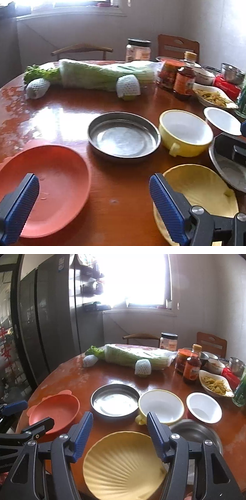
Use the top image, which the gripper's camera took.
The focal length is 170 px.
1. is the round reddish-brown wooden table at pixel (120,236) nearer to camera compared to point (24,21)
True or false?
True
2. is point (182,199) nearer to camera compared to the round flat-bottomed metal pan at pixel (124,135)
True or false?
True
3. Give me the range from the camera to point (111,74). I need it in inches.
17.9 in
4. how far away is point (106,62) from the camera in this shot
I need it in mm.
770 mm
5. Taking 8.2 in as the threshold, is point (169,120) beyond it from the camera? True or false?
True
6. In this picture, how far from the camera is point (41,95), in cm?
42.1 cm
